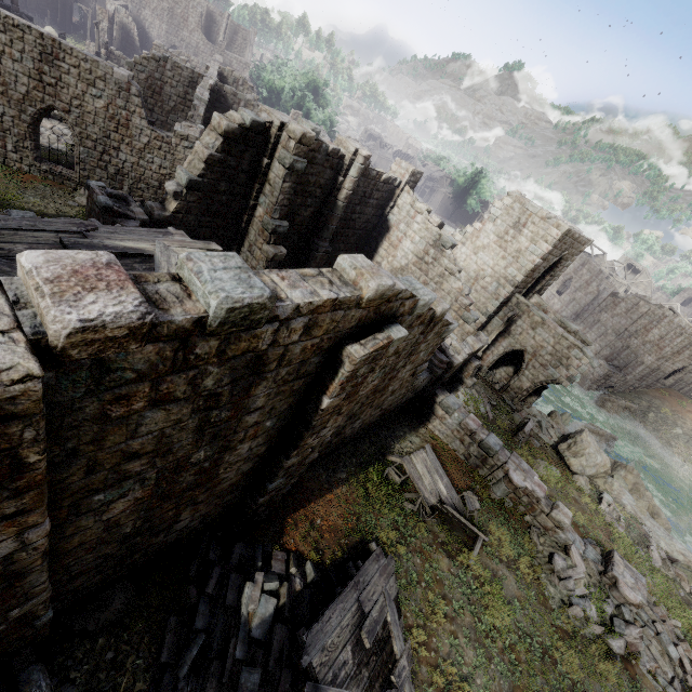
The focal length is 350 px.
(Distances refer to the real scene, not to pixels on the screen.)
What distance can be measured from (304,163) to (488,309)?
14.9 m

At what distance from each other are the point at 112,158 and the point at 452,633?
2510 centimetres

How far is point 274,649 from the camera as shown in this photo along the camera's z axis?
22.2ft

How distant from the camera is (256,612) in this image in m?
7.13

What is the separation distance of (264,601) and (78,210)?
777 inches

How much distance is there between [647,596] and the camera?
1276 cm

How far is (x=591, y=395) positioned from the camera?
3722 centimetres

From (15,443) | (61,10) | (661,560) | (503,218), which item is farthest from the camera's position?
(61,10)

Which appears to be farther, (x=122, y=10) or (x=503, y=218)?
(x=122, y=10)

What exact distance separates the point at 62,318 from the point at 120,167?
71.6ft

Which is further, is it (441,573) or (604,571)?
(604,571)

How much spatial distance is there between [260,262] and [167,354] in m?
12.1

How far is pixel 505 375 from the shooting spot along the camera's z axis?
26188 mm

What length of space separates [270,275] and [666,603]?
18.7m

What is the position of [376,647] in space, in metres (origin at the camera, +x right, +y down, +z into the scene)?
(0.69, 6.71, 7.71)

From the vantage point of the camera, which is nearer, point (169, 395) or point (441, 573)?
point (169, 395)

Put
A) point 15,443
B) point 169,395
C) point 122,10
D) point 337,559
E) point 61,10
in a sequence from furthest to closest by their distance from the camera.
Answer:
point 61,10 > point 122,10 > point 337,559 > point 169,395 > point 15,443

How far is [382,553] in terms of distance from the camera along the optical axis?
32.1 feet

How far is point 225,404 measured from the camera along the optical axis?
4445mm

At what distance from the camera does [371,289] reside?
15.6ft

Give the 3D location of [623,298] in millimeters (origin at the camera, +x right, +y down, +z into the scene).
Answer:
(33190, -5629, 41406)

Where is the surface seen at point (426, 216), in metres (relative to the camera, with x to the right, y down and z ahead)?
(4.46, -7.16, 19.17)

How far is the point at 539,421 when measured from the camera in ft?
69.5
